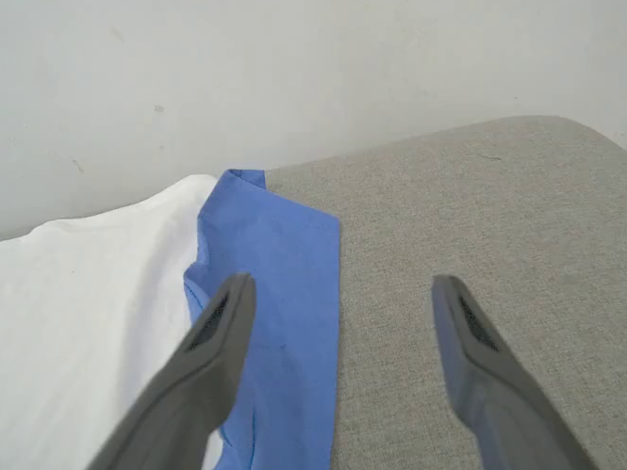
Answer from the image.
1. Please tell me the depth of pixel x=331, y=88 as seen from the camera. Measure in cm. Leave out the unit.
56
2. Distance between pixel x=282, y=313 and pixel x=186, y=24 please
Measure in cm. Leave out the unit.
37
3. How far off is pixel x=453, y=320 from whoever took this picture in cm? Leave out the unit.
10
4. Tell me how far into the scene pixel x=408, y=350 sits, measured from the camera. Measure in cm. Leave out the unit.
27
